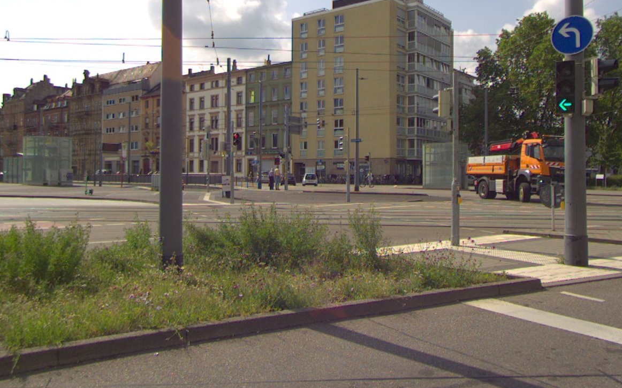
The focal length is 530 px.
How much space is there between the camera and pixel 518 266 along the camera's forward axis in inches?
321

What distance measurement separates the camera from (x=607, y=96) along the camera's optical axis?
223 feet

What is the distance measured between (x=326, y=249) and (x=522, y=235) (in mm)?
6168

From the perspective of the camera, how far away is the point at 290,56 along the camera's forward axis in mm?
75122

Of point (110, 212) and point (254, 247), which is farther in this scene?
point (110, 212)

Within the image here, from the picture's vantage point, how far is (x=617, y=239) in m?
12.0

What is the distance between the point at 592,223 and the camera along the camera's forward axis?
15.4 metres

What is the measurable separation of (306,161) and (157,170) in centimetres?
6824

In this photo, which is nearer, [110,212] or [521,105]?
[110,212]

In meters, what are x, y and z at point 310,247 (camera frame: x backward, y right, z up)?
(-7.43, -0.02, -0.71)

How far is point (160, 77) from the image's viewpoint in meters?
6.16

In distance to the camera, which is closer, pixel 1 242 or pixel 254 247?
pixel 1 242

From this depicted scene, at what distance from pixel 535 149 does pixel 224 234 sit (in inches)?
984

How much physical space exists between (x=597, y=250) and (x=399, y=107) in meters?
60.7

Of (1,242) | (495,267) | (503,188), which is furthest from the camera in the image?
(503,188)

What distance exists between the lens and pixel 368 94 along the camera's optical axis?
223 feet

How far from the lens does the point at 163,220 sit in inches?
244

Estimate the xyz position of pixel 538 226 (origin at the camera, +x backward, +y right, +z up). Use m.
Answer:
(-13.30, 5.41, -0.73)

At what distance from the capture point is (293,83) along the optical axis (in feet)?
246

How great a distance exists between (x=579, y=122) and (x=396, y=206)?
5285 centimetres

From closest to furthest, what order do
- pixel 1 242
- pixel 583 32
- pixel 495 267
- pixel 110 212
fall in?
pixel 1 242 < pixel 495 267 < pixel 583 32 < pixel 110 212

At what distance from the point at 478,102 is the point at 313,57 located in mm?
22318

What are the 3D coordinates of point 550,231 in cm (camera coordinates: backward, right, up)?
(-1302, 556, -82)
